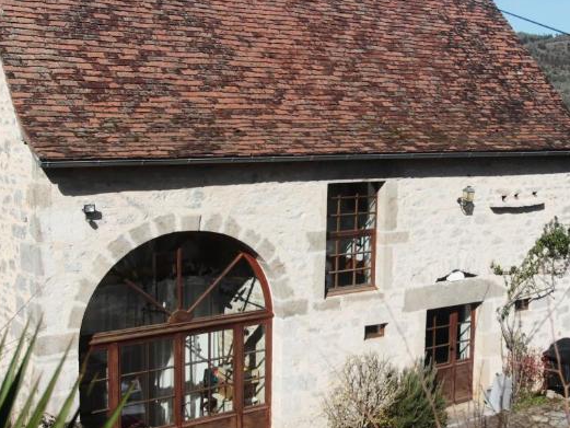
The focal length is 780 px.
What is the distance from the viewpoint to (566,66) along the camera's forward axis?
5082 centimetres

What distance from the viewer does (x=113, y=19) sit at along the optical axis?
9882mm

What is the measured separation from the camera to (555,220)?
12.7 metres

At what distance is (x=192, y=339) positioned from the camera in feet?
32.3

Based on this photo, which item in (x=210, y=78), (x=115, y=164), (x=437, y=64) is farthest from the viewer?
(x=437, y=64)

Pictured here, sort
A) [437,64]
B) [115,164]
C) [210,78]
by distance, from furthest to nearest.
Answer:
[437,64], [210,78], [115,164]

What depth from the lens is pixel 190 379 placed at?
32.5ft

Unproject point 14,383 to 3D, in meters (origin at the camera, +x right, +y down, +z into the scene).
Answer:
(-1.21, 0.76, 3.51)

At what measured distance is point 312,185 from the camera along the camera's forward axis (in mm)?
10060

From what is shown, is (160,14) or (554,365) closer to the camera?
(160,14)

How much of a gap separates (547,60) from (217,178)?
47112 mm

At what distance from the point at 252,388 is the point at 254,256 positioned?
5.94ft

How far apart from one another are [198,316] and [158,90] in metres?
2.85

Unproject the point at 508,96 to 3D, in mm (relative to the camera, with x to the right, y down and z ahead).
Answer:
(3604, -1900, 12757)

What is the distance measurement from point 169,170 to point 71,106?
1.29m

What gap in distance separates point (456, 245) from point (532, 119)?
2.62 metres

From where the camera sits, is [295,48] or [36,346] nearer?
[36,346]

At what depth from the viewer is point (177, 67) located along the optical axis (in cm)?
984

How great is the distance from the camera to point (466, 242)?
11.7m

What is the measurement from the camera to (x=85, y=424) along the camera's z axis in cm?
917

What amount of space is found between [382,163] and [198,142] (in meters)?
2.79

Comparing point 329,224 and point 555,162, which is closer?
point 329,224

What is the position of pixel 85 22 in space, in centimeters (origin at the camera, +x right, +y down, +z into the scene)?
(-249, -239, 961)
